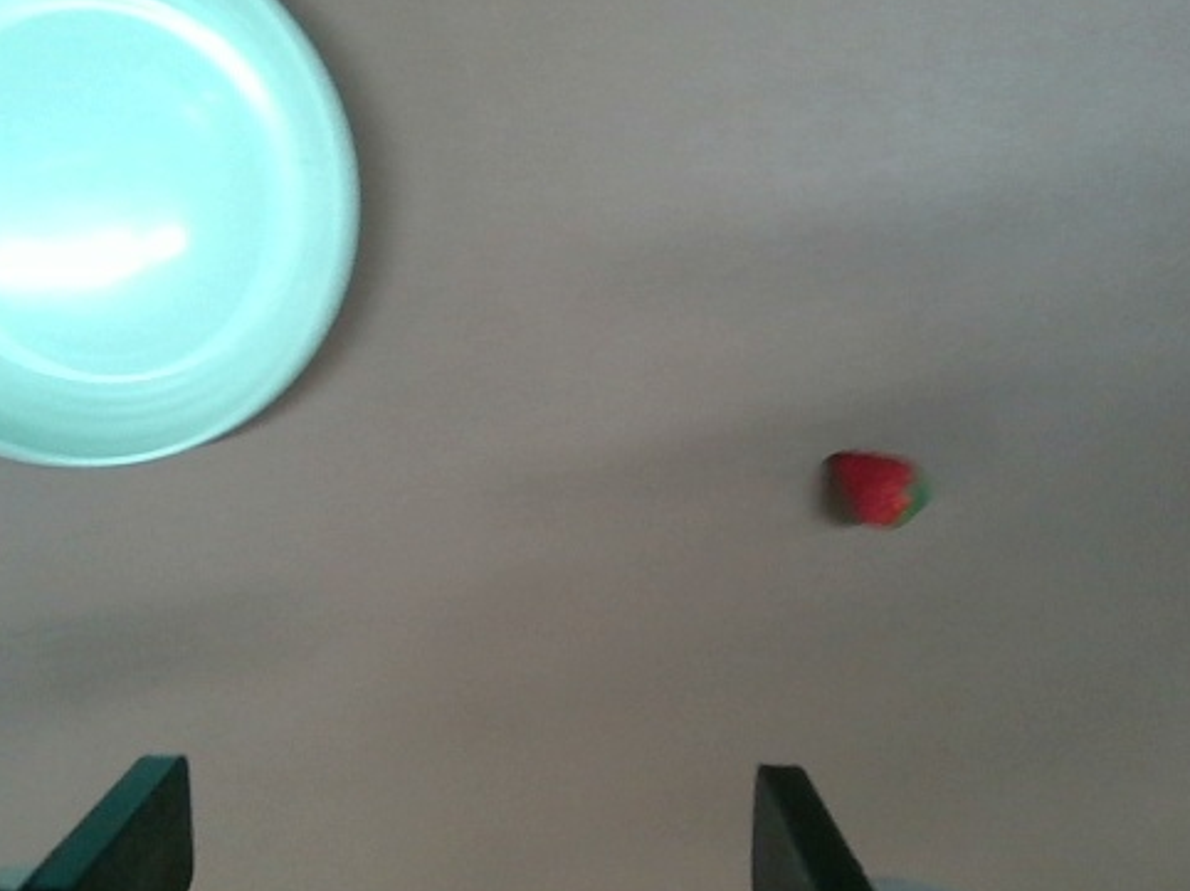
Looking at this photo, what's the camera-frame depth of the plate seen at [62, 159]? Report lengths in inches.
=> 14.1 in
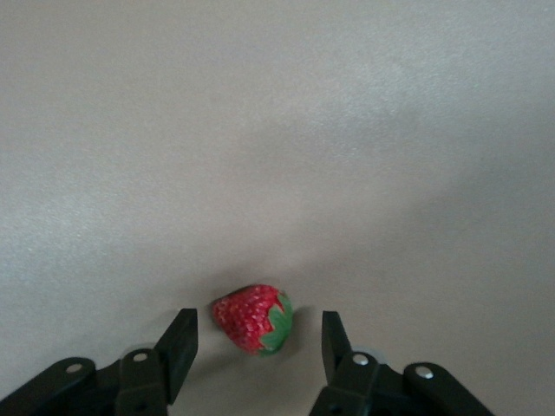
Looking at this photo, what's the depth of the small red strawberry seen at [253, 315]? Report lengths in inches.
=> 5.7 in
